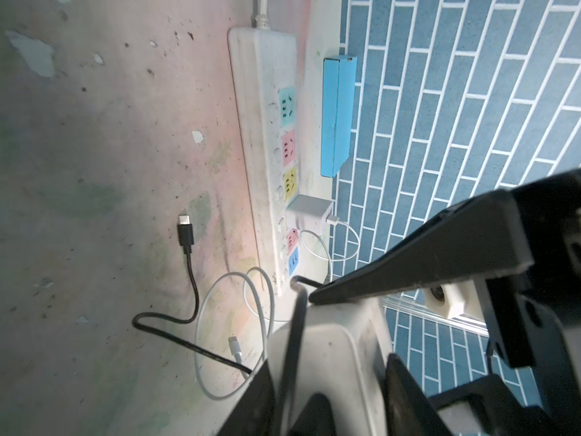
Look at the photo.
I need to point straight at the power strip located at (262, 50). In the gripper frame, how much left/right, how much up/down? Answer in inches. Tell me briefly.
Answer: You'd move 2.2 in left and 4.7 in up.
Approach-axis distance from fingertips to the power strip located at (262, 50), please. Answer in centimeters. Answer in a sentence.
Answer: Along the gripper's pointing direction, the power strip located at (262, 50) lies ahead of the fingertips by 18.5 cm.
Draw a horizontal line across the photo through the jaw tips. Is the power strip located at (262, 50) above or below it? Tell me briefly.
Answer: The power strip located at (262, 50) appears above the jaw tips in the photo.
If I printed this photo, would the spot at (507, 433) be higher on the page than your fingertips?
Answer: No.
